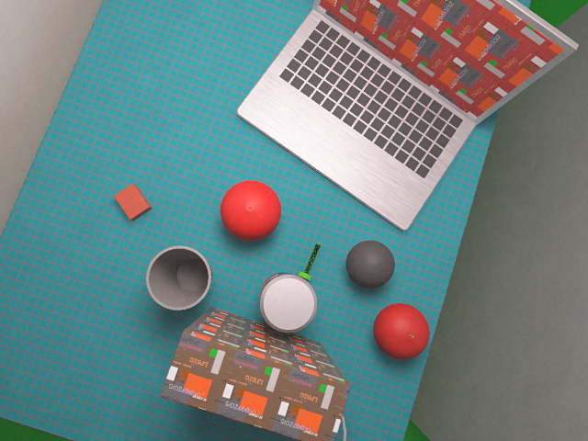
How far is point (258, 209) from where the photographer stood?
52.6 cm

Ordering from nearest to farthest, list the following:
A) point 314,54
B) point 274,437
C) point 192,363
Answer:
point 192,363 < point 274,437 < point 314,54

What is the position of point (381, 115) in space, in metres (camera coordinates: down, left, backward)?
(-0.157, -0.131, -0.618)

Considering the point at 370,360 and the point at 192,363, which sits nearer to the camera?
the point at 192,363

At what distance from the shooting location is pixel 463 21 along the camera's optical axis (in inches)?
19.67

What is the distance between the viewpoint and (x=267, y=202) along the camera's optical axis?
533mm

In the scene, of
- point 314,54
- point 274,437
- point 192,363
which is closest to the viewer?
point 192,363

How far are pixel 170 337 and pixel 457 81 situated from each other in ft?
1.766

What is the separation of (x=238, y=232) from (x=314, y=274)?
134mm

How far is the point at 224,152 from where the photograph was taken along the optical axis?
1.990 feet

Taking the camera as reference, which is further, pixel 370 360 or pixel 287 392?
pixel 370 360

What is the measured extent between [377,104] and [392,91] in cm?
3.3

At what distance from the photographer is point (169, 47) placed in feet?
2.022

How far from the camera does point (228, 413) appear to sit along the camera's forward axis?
36.8 centimetres

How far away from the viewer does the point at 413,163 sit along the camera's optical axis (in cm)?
61.4

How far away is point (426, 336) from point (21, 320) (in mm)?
544

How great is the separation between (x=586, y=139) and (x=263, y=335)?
2.995 ft

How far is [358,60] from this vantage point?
0.625m

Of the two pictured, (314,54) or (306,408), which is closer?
(306,408)

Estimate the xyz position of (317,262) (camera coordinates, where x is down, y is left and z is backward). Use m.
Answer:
(0.061, -0.034, -0.601)

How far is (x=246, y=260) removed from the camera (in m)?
0.593

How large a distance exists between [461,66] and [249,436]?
1.905 feet

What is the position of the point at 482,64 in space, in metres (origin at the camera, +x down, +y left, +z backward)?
(-0.201, -0.244, -0.534)
